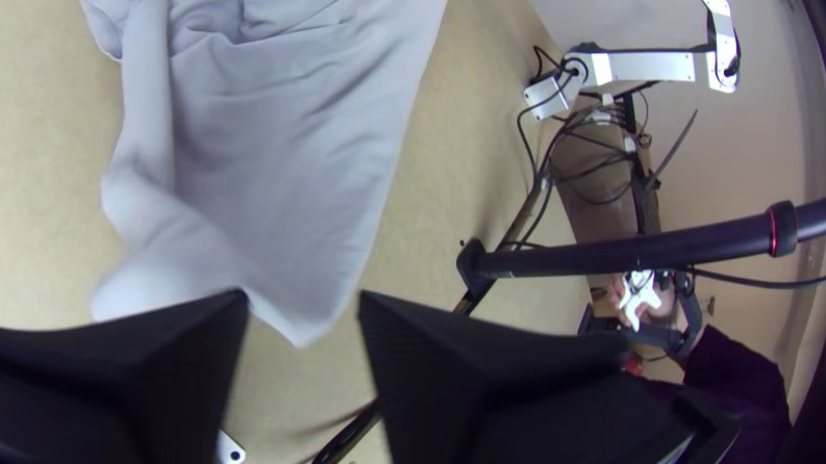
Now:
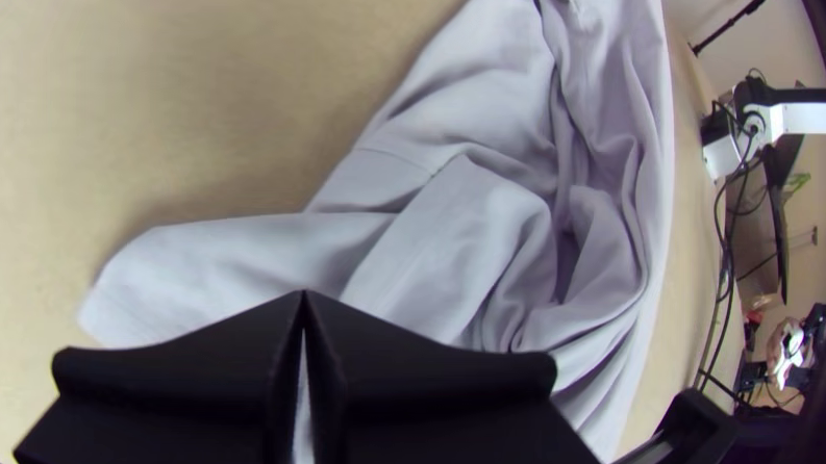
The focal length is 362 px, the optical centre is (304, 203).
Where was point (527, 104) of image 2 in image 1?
out of view
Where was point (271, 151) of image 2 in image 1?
out of view
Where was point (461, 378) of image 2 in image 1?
on the gripper
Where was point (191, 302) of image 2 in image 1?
out of view
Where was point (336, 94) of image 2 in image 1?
out of view
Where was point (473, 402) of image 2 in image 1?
on the gripper
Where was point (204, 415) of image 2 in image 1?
on the gripper
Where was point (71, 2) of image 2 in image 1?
out of view
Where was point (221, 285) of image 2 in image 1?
out of view
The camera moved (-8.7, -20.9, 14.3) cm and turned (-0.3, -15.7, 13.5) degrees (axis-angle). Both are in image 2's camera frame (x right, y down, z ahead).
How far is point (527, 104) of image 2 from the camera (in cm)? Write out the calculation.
Match in image 1: out of view, so can't triangulate
Depth by eye ≈ 17.3 cm
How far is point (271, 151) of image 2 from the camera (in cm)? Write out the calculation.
Match in image 1: out of view, so can't triangulate
Depth by eye ≈ 17.1 cm
